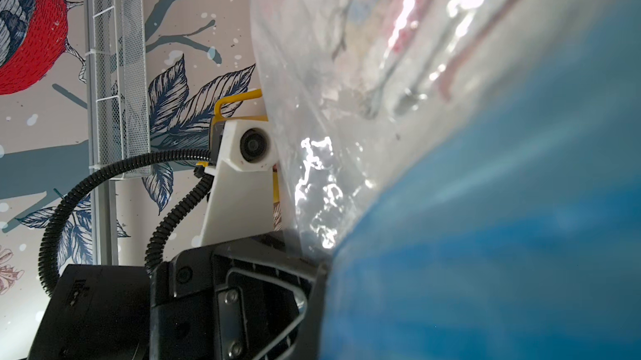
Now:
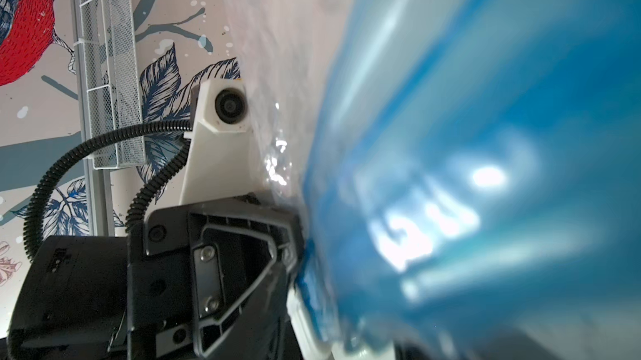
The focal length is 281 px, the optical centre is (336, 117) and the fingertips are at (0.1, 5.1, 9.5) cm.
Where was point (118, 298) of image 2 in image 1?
[131, 333]
